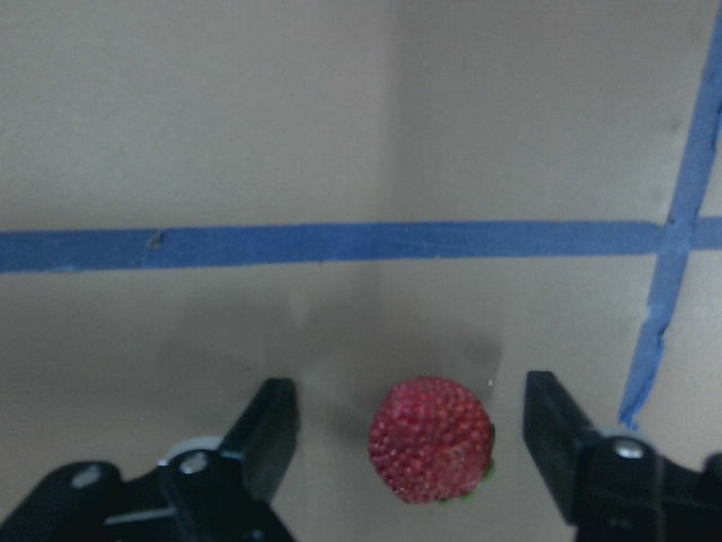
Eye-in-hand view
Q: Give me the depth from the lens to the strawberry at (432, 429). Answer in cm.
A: 12.1 cm
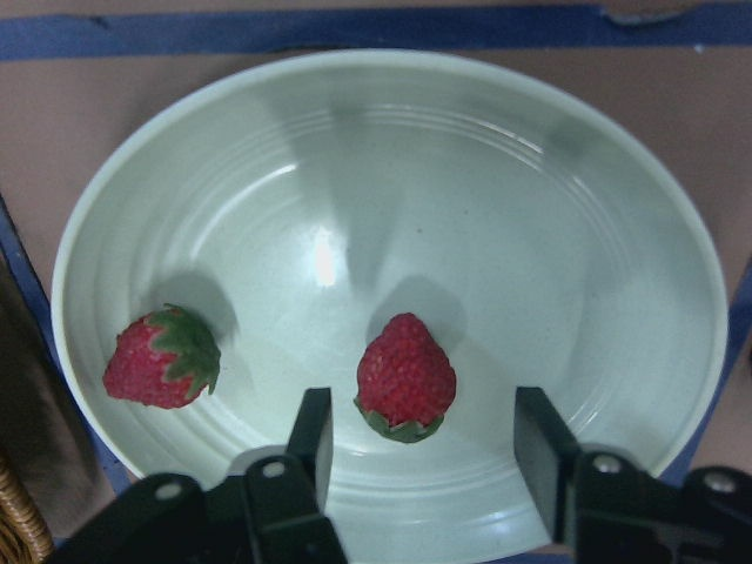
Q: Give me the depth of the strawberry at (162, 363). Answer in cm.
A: 16.1 cm
